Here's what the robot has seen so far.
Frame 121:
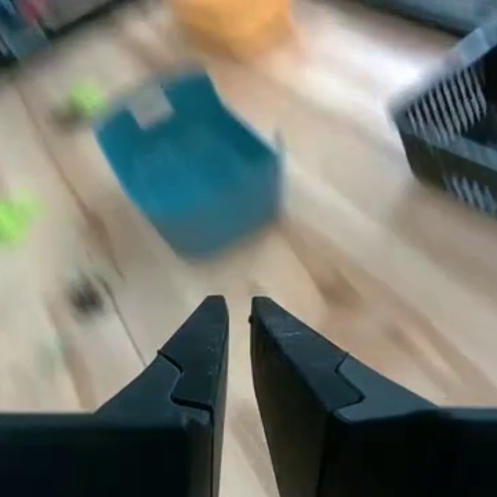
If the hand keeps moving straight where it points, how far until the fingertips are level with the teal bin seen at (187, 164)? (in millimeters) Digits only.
261
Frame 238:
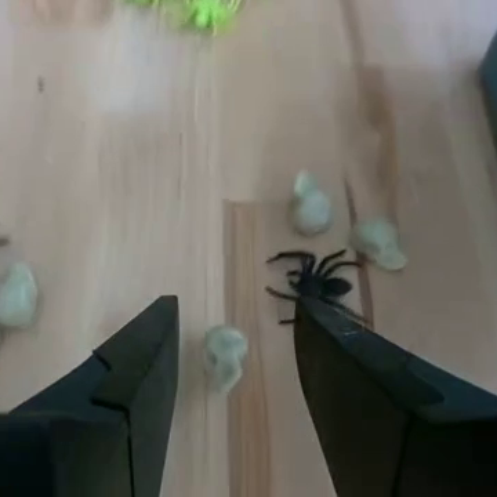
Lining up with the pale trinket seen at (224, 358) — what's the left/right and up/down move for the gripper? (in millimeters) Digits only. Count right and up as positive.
(-5, -21)
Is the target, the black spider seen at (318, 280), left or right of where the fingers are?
right
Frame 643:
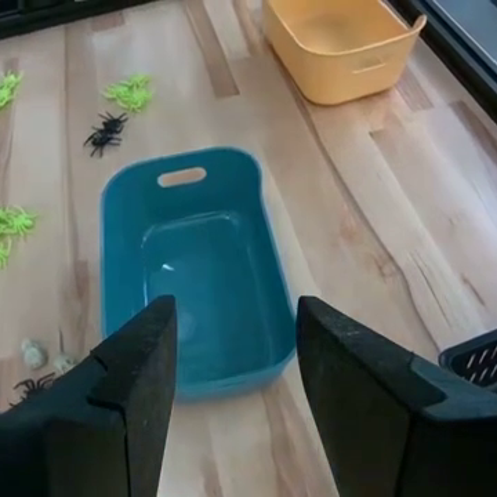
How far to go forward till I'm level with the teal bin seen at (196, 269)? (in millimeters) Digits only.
191
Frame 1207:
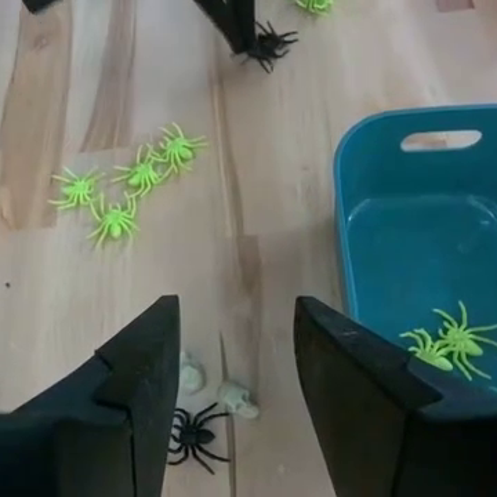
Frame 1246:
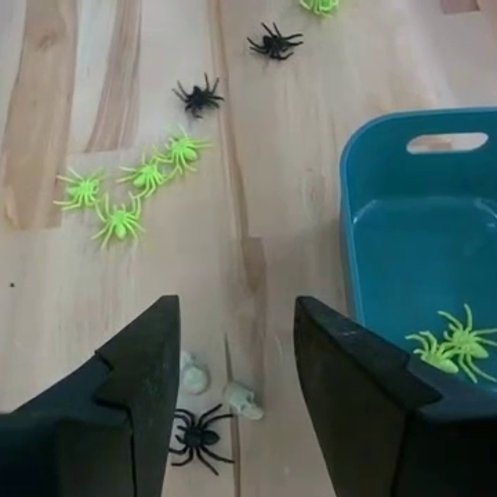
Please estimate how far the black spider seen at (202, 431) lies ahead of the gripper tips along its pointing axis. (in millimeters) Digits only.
61
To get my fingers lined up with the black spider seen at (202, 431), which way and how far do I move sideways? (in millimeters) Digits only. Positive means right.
-12
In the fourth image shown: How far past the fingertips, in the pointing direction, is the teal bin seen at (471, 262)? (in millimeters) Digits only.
100
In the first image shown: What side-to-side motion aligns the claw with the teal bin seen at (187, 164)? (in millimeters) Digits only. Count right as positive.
-25
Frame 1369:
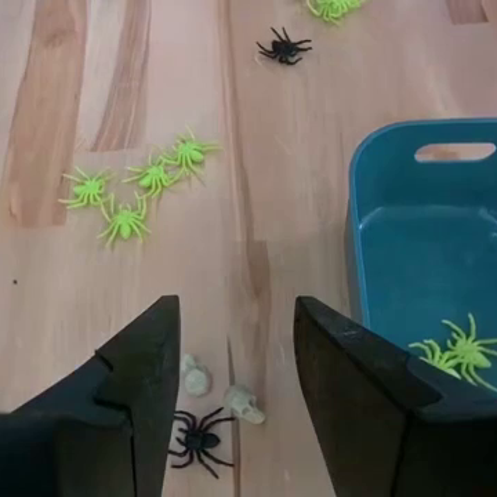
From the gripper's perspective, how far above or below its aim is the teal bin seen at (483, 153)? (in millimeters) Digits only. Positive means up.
23
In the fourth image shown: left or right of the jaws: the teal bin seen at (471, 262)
right
